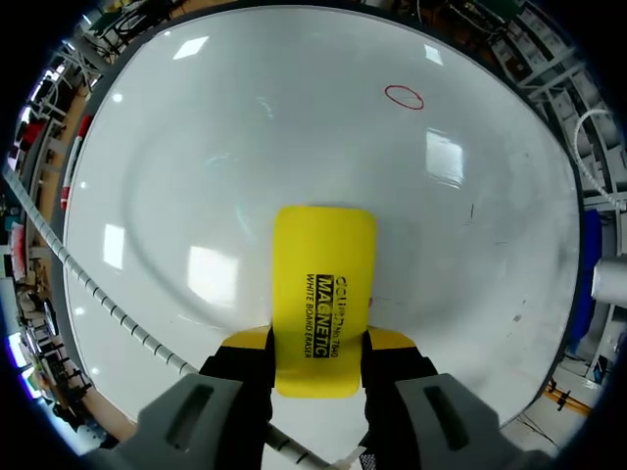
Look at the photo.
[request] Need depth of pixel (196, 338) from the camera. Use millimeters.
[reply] ~117 mm.
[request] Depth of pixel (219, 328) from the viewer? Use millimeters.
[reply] ~118 mm.
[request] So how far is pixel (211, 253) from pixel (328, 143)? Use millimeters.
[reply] ~104 mm.
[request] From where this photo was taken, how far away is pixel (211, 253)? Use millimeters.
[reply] ~119 mm.
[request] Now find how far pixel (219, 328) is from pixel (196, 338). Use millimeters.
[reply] ~24 mm.
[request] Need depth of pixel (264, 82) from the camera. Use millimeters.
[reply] ~123 mm.
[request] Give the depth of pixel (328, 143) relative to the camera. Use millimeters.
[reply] ~124 mm.
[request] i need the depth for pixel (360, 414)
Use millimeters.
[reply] ~122 mm.
